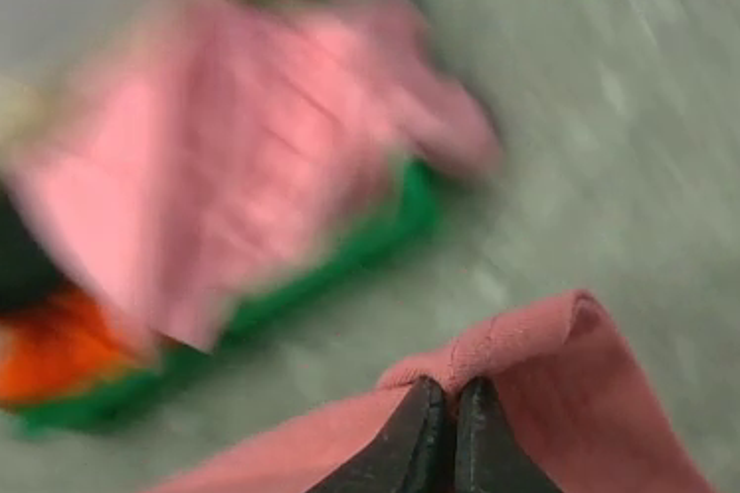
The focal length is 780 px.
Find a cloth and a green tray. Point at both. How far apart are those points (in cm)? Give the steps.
Cloth: at (244, 127), depth ~ 49.6 cm
Green tray: at (408, 220), depth ~ 46.5 cm
Offset in the image plane ~ 12.5 cm
Depth offset = 49.6 - 46.5 = 3.1 cm
Distance = sqrt(offset in the image plane**2 + depth offset**2) = sqrt(12.5**2 + 3.1**2) = 12.9 cm
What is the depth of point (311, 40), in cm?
50.5
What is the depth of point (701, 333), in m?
0.404
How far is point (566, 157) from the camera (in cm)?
47.8
